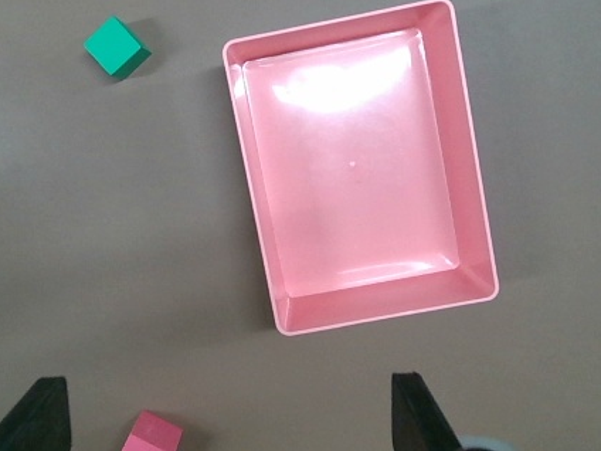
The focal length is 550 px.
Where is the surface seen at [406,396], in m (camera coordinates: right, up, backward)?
(0.026, -0.042, -0.142)

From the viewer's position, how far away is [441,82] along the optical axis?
625mm

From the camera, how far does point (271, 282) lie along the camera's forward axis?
598 mm

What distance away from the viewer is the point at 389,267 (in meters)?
0.696

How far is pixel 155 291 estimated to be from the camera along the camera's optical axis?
69.6 centimetres

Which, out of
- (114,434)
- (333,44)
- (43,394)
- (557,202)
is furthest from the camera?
(114,434)

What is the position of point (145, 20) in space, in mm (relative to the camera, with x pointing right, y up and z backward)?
(-188, 248, -636)

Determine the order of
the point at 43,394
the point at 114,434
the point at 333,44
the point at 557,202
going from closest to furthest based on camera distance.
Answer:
1. the point at 43,394
2. the point at 333,44
3. the point at 557,202
4. the point at 114,434

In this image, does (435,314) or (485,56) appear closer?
(485,56)

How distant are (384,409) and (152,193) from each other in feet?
1.326

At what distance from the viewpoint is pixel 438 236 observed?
27.14 inches

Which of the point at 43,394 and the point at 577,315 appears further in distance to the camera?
the point at 577,315

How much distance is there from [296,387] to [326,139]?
319 mm

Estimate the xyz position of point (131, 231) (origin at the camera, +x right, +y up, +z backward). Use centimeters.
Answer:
(-21.3, -0.8, -68.2)

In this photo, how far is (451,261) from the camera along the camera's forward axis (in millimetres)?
696

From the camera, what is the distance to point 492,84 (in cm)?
65.8

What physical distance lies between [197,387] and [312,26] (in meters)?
0.470

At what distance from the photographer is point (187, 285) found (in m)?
0.695

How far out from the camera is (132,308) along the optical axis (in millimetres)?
699

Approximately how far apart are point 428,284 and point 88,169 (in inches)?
17.23

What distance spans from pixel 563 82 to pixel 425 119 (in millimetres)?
169

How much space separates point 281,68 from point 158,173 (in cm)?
19.9

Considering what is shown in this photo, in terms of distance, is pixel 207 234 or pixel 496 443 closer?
pixel 207 234
